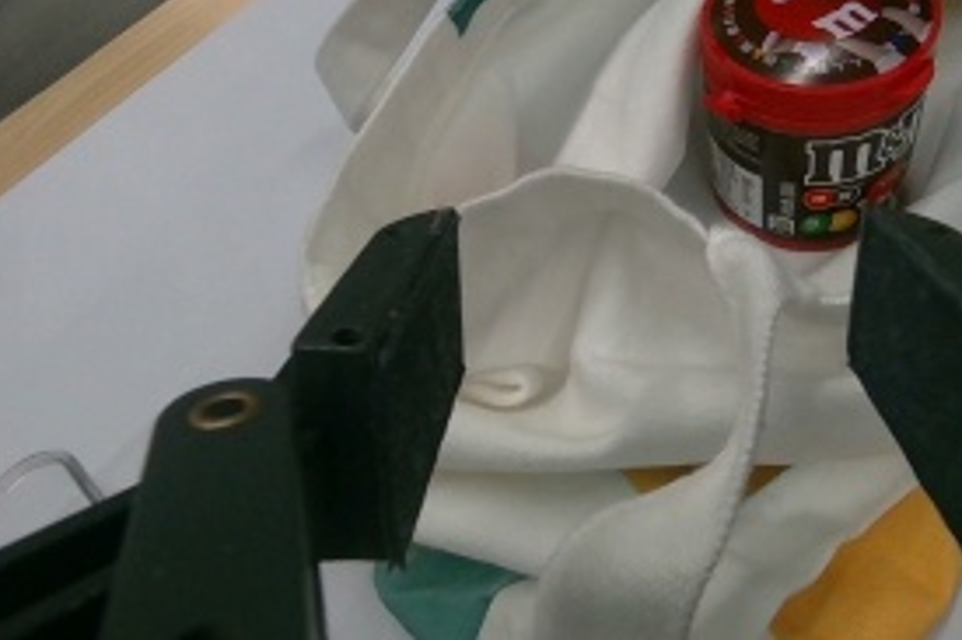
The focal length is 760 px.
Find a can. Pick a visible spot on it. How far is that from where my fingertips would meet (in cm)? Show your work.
Where the fingertips would meet: pixel (646, 270), depth ≈ 11.4 cm
Can: pixel (820, 15), depth ≈ 20.4 cm
Ahead = object depth − fingertip depth = 20.4 − 11.4 = 9.0 cm
Right of the fingertips ≈ 5.4 cm
Down from the fingertips ≈ -6.2 cm
Distance = √(ahead² + right² + down²) = √(9.0² + 5.4² + (-6.2)²) = 12.2 cm
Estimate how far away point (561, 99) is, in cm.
26.5
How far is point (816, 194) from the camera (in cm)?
22.2
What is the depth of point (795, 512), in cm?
17.5
